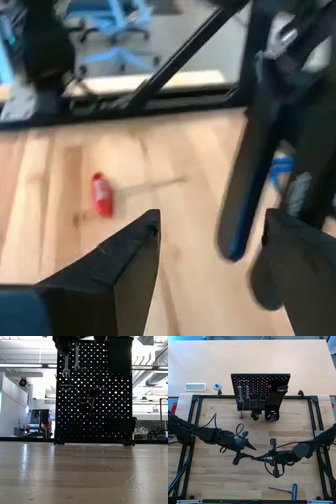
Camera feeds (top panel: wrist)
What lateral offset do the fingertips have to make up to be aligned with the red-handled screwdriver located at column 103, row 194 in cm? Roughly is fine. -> left 12 cm
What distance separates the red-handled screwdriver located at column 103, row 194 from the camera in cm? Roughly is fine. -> 39 cm
